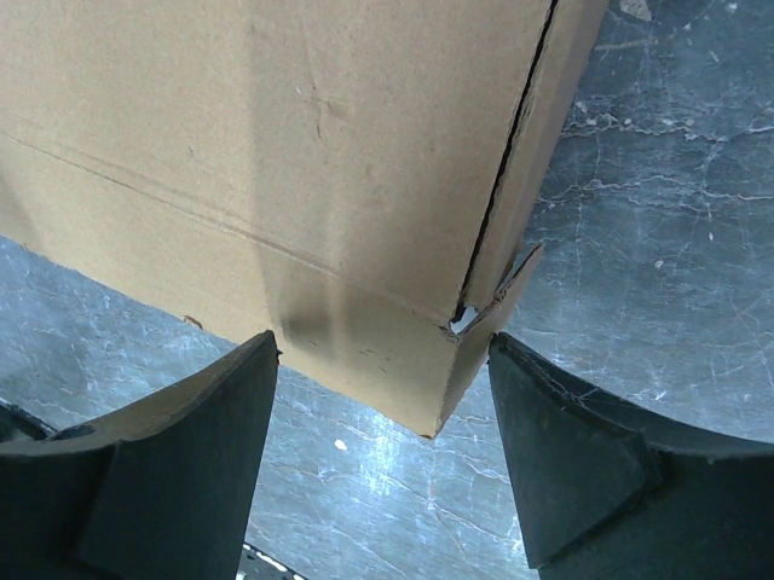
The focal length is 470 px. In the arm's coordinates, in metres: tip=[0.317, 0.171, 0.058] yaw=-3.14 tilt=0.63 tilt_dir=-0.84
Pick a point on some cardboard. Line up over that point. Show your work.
Cardboard: pixel (316, 172)
Going straight down, the gripper lands at: (381, 344)
Gap right in the picture ≈ -0.007 m
Gap up in the picture ≈ 0.057 m
Picture right, in the arm's axes = (cos(yaw), sin(yaw)) = (cos(-3.14), sin(-3.14)) = (-1.000, -0.002)
Picture up, in the arm's axes = (-sin(yaw), cos(yaw)) = (0.002, -1.000)
Move = gap right · picture right + gap up · picture up = -0.007 · (-1.000, -0.002) + 0.057 · (0.002, -1.000) = (0.007, -0.057) m
Target = tip + move = (0.317, 0.171) + (0.007, -0.057) = (0.324, 0.114) m
Length of the move = √(0.007² + (-0.057)²) = 0.057 m
Already lined up (within 0.02 m)? 0.057 ≥ 0.02, so no
